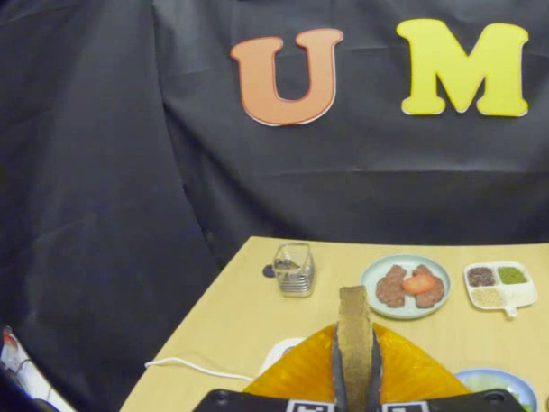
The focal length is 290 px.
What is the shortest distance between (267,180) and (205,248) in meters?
0.42

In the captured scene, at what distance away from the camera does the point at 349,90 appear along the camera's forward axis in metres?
0.70

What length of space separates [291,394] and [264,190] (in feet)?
2.76

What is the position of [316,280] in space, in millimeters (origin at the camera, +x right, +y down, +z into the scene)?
(92, 201, 658)

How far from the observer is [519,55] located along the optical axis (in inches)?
17.57

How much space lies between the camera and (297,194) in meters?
0.88

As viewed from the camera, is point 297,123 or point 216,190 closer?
point 297,123

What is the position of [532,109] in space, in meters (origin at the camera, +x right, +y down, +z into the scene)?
(0.656, -0.306, 0.499)

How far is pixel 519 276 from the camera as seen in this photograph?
45.3cm

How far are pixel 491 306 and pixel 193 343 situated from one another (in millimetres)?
619

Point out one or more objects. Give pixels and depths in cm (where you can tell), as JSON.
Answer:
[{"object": "pale plate", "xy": [374, 272], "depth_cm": 61.8}, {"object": "white cable", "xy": [193, 366]}, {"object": "glass", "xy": [294, 269]}, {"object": "blue plate", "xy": [515, 388]}, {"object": "white compartment dish", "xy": [499, 287], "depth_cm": 45.3}]

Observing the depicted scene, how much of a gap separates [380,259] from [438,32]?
688mm

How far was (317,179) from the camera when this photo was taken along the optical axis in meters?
0.84

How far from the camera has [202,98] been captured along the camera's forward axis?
848 millimetres

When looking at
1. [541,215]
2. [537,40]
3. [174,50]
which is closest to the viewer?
[537,40]

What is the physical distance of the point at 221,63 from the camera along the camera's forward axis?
2.597 feet

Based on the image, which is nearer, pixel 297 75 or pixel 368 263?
pixel 368 263

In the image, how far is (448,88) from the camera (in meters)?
0.59
